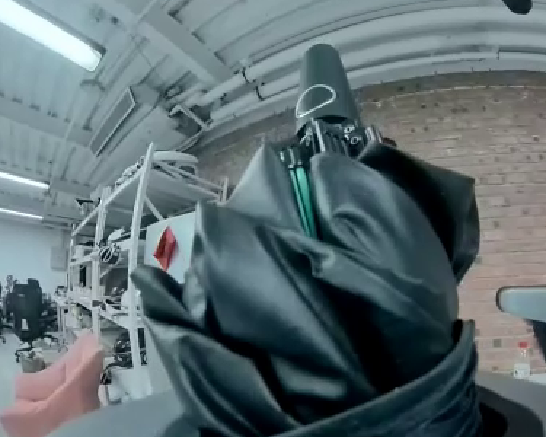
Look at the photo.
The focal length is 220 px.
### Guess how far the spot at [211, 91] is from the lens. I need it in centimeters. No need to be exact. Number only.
159

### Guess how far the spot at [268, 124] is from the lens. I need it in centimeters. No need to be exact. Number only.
180

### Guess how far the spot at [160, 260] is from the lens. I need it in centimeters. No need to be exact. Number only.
100

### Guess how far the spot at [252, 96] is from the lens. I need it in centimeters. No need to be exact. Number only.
158

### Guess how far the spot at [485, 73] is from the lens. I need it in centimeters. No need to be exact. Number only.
89

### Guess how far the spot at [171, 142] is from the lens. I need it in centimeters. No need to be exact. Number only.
226

